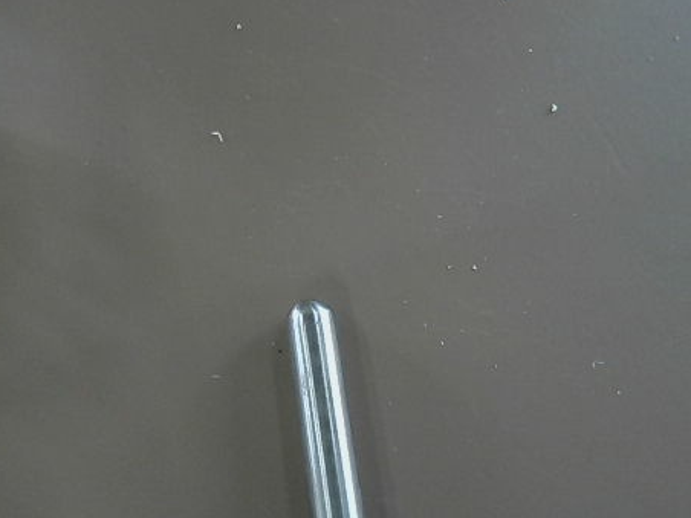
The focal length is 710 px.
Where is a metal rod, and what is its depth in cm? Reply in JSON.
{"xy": [334, 486], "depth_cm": 32.7}
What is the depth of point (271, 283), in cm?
35.6
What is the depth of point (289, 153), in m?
0.371
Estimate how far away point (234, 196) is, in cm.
36.6
